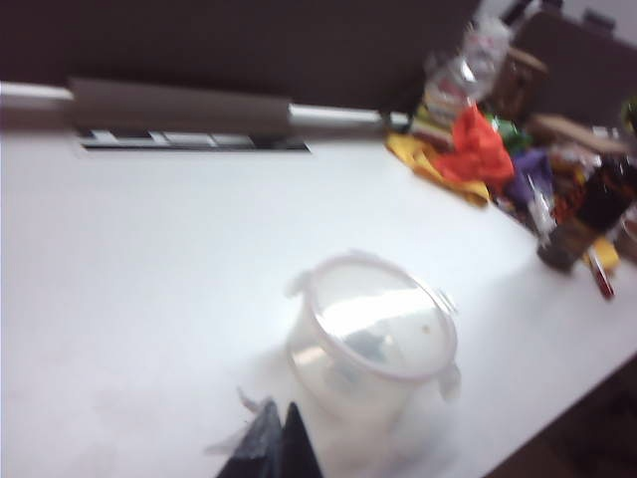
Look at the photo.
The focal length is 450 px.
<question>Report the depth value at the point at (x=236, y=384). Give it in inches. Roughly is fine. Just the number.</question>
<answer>16</answer>
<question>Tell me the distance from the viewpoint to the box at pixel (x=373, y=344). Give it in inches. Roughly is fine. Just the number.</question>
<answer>16</answer>
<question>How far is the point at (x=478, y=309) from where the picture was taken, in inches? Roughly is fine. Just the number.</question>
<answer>25</answer>
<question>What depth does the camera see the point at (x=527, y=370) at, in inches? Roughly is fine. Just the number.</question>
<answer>23</answer>
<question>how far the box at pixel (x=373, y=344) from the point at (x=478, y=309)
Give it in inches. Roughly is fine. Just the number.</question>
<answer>11</answer>
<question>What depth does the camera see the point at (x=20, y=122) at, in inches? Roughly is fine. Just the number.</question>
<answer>23</answer>
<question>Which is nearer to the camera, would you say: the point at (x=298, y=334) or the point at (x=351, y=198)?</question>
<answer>point at (x=298, y=334)</answer>
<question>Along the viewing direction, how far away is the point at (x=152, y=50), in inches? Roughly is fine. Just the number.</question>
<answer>26</answer>
